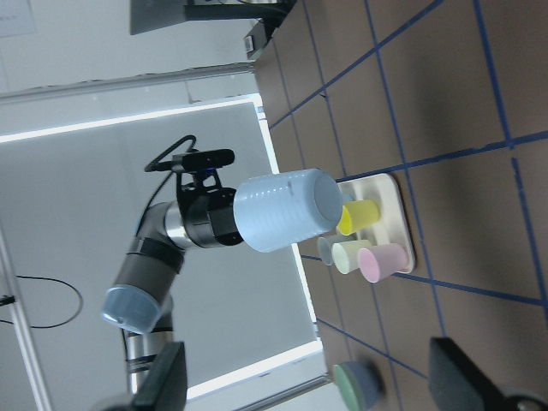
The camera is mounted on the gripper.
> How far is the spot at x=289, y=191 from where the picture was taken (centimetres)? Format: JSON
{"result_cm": 44.4}
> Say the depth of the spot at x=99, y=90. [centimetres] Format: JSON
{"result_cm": 129.3}
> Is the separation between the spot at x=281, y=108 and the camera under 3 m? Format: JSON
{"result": true}
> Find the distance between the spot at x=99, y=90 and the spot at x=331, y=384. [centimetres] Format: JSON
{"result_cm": 139.4}
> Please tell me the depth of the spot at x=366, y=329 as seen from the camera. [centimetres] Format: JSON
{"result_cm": 111.2}
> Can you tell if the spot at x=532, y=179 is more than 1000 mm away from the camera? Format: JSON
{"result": false}
